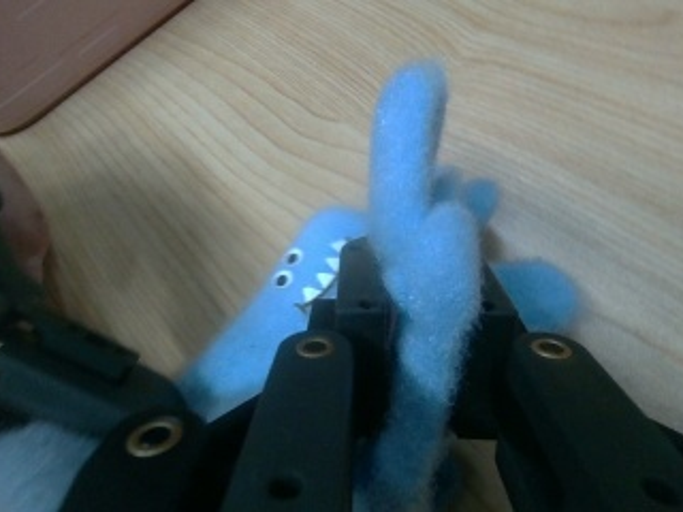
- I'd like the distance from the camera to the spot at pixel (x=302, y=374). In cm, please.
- 6.5 centimetres or so.
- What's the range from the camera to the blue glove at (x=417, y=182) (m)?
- The camera is 0.084 metres from the blue glove at (x=417, y=182).
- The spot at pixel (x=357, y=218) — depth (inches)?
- I'd say 5.1 inches.
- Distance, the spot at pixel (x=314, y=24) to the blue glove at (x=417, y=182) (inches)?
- 6.1 inches or so.
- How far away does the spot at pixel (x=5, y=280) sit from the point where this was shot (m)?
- 0.091 metres or so.
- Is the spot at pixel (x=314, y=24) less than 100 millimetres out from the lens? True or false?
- false
